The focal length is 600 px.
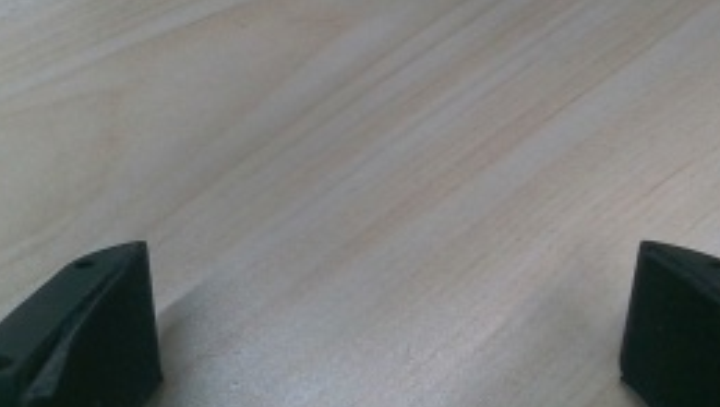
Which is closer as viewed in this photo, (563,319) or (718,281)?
(718,281)

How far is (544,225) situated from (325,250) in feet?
0.172

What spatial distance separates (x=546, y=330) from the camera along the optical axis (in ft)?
0.430

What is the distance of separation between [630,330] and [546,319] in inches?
1.34

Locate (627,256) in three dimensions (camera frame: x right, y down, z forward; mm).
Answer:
(62, 12, 142)

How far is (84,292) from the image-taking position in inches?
2.98

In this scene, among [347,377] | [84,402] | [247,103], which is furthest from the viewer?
[247,103]

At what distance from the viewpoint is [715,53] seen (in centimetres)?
17.7

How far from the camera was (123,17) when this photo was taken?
0.593 feet

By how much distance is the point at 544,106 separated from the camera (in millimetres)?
165

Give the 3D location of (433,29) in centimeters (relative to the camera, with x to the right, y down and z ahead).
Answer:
(2.1, -5.1, 17.9)

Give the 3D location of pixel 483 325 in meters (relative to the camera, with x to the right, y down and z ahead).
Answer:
(0.027, 0.027, 0.131)

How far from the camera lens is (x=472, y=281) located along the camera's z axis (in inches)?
5.38

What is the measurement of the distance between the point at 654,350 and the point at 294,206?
0.274 feet

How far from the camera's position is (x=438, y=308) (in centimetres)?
13.3

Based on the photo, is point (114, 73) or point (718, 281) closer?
point (718, 281)

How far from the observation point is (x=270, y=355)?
12.6 centimetres

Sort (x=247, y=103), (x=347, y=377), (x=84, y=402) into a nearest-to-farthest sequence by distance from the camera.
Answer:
(x=84, y=402)
(x=347, y=377)
(x=247, y=103)

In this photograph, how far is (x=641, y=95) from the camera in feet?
0.550

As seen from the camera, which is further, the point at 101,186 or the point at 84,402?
the point at 101,186

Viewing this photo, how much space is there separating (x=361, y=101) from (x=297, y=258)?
0.050 m

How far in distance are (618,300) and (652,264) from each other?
0.044 m

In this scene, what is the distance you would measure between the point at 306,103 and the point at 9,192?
3.12 inches
